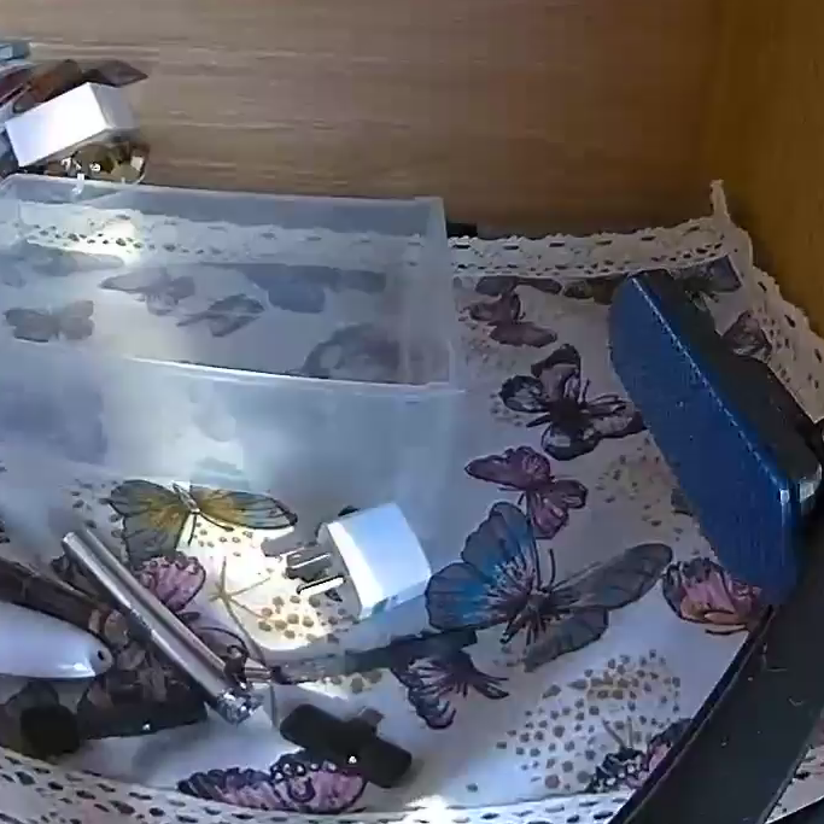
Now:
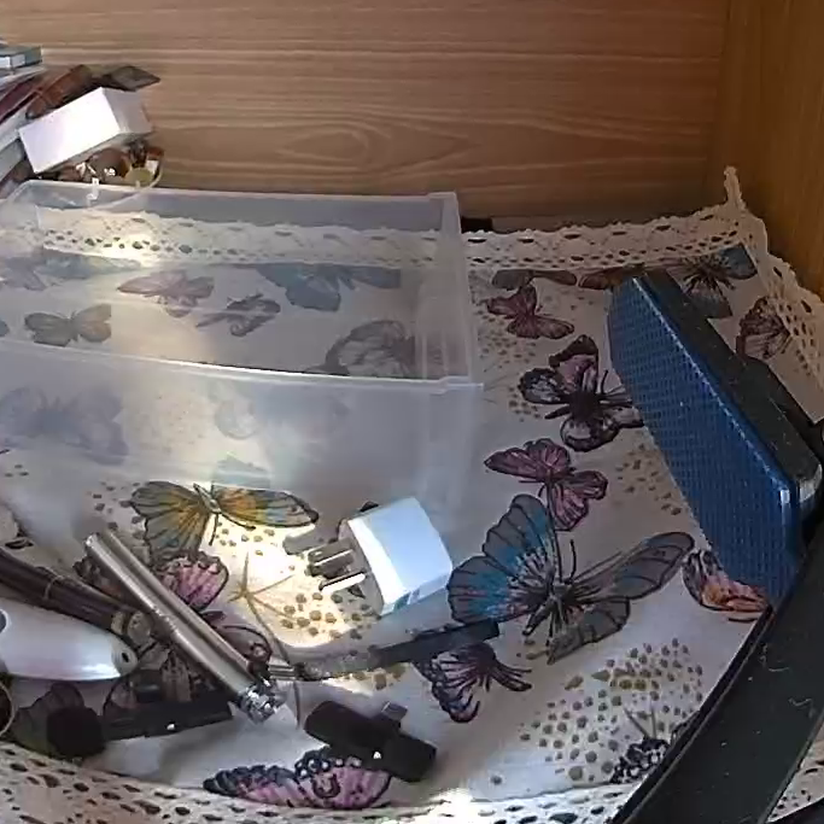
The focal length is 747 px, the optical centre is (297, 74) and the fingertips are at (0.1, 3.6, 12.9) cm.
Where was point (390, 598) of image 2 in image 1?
[368, 603]
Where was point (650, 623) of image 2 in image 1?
[628, 633]
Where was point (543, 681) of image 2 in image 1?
[521, 688]
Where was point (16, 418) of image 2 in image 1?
out of view
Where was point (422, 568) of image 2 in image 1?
[401, 574]
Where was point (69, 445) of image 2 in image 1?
[47, 441]
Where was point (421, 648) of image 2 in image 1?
[398, 653]
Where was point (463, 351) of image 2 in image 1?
[446, 357]
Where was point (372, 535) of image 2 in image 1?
[350, 539]
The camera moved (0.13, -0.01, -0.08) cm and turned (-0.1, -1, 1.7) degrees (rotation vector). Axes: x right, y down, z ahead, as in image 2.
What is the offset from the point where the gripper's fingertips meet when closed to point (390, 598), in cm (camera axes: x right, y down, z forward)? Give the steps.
Same point in image 1: (368, 603)
Lens distortion: too large to triangulate
Depth ~ 21.1 cm
Right of the camera ~ 3.2 cm
Down from the camera ~ 18.2 cm
From the fingertips = (right, down, depth) - fingertips = (3.2, 18.2, 21.1) - (0.1, 3.6, 12.9) = (3.1, 14.6, 8.2) cm
Would closing now pinch that exact spot? no
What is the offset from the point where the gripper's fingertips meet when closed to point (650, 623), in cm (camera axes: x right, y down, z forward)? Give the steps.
Same point in image 1: (628, 633)
Lens distortion: too large to triangulate
Depth ~ 18.1 cm
Right of the camera ~ 12.0 cm
Down from the camera ~ 18.7 cm
From the fingertips = (right, down, depth) - fingertips = (12.0, 18.7, 18.1) - (0.1, 3.6, 12.9) = (11.9, 15.1, 5.2) cm
Would closing now pinch that exact spot? no
